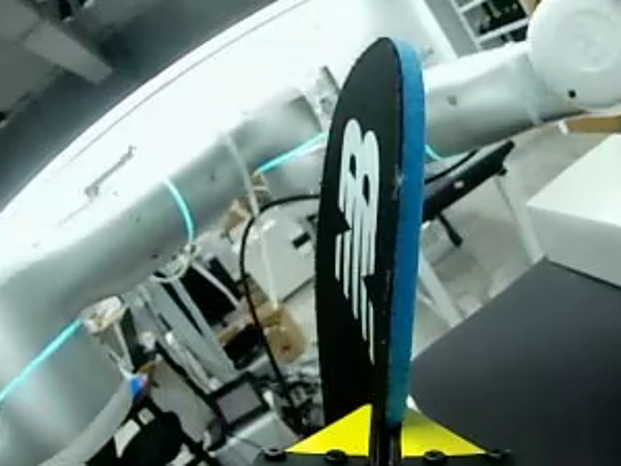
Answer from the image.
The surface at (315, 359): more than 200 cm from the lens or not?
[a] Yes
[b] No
[a]
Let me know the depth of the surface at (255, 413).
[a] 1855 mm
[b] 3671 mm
[a]
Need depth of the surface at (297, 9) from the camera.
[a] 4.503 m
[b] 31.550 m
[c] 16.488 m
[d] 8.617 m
[a]
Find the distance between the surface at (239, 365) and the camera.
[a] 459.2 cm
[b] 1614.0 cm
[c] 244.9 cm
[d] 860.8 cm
[c]
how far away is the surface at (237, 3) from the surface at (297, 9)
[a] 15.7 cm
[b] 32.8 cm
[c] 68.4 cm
[c]
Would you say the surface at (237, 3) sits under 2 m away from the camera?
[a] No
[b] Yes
[a]
